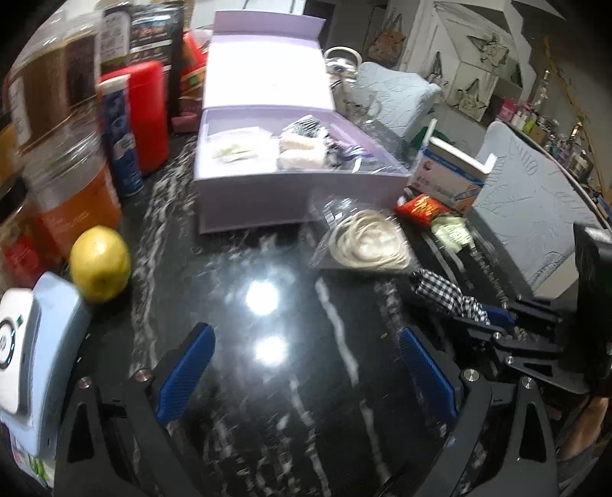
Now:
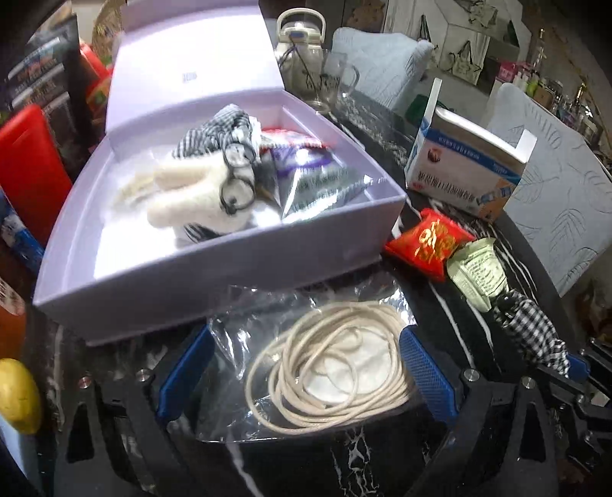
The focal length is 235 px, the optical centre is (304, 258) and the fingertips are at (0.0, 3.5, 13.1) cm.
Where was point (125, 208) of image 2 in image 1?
[227, 162]
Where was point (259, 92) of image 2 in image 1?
[316, 110]
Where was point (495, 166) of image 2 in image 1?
[466, 175]
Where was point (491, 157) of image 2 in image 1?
[464, 169]
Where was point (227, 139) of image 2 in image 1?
[317, 134]
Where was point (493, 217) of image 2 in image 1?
[466, 210]
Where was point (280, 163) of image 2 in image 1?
[346, 152]
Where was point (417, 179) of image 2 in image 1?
[416, 180]
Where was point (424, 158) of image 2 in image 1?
[421, 167]
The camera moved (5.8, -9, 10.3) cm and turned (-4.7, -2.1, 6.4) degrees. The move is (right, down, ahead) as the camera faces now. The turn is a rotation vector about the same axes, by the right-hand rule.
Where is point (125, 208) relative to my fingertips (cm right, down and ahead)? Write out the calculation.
Same point in image 1: (227, 162)
Lens distortion: too large to triangulate
Depth ≈ 17.0 cm
Right of the camera ≈ -16.8 cm
Down from the camera ≈ -4.7 cm
Offset = (right, down, depth) - fingertips = (-16.8, -4.7, 17.0) - (0.0, 3.5, 13.1) = (-16.8, -8.2, 3.9) cm
Would the fingertips close on that exact spot? no
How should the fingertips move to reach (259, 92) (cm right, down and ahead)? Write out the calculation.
Same point in image 1: (316, 110)
Lens distortion: too large to triangulate
Depth ≈ 22.0 cm
Right of the camera ≈ -5.3 cm
Down from the camera ≈ -19.3 cm
Offset = (right, down, depth) - fingertips = (-5.3, -19.3, 22.0) - (0.0, 3.5, 13.1) = (-5.3, -22.8, 8.9) cm
Would the fingertips close on that exact spot? no
